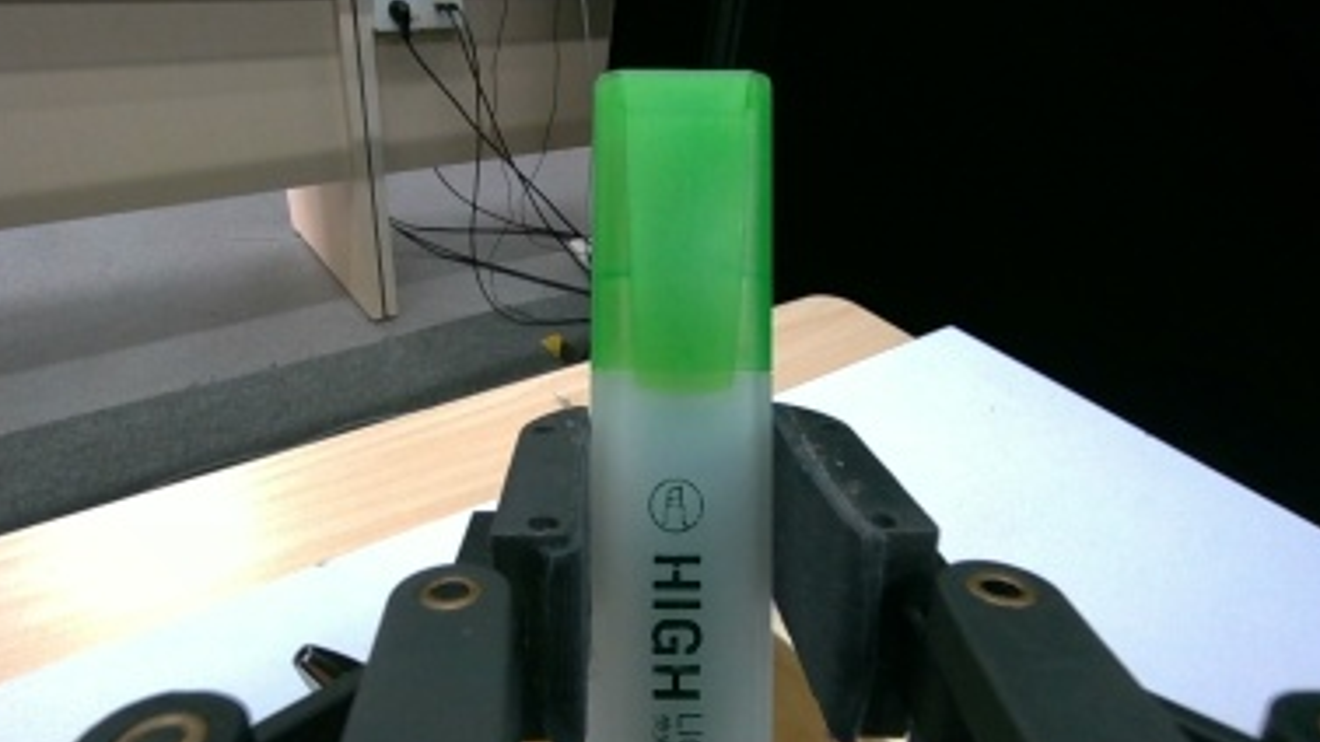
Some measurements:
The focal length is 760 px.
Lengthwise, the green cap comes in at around 35 mm.
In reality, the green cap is 19 mm wide.
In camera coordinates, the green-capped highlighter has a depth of 86 mm.
